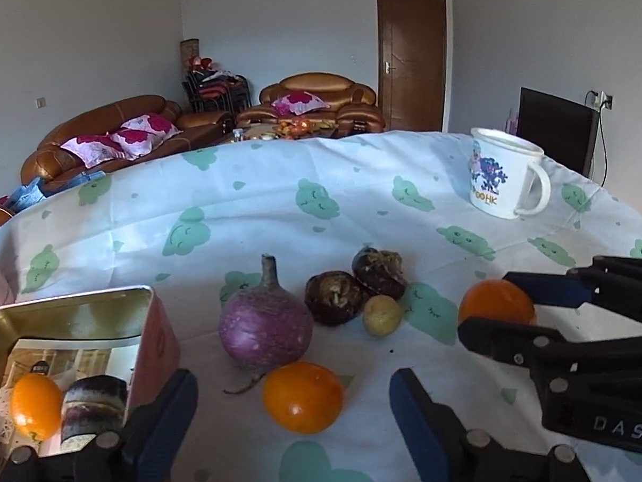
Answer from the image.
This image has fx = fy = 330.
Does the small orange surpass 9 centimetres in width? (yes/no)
no
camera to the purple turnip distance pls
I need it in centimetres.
around 16.1 centimetres
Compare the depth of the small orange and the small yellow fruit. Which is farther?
the small yellow fruit
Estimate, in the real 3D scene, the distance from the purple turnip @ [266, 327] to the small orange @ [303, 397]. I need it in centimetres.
around 4.0 centimetres
